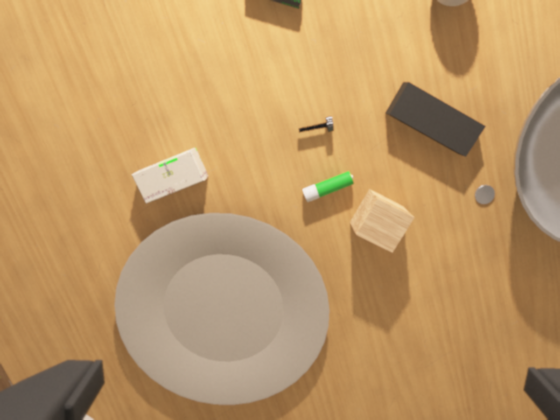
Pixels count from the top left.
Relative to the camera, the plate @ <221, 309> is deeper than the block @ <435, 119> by 2.9 in.
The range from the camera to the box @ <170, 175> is 15.8 in.
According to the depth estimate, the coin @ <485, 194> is 16.7 in from the camera.
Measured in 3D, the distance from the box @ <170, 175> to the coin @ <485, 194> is 12.5 in.
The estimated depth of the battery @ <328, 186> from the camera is 16.2 in.
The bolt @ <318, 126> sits 15.8 in from the camera.
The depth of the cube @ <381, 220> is 15.5 in.
